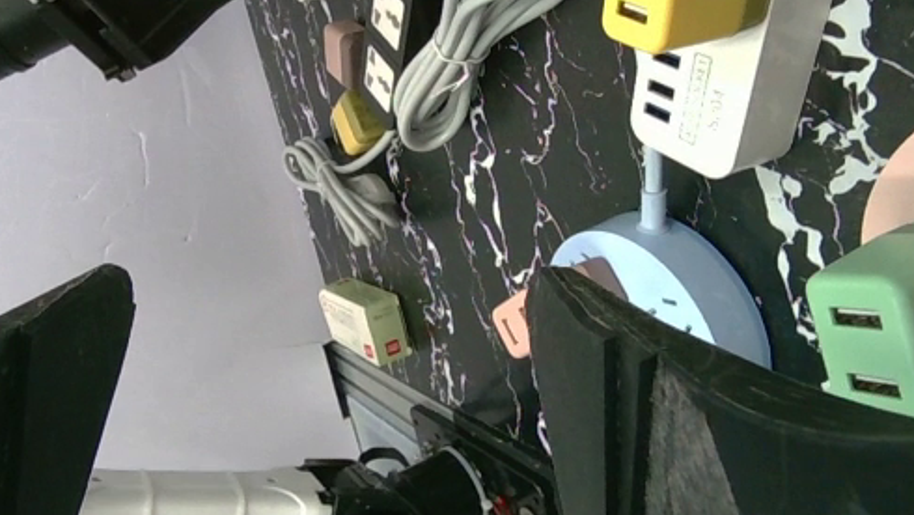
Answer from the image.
Question: Could the gripper sweep through the whole left half of the photo and hit the long white strip at (771, 60)?
Answer: no

Question: Which vertical edge of the picture, left or right, is furthest from the long white strip at (771, 60)?
Answer: left

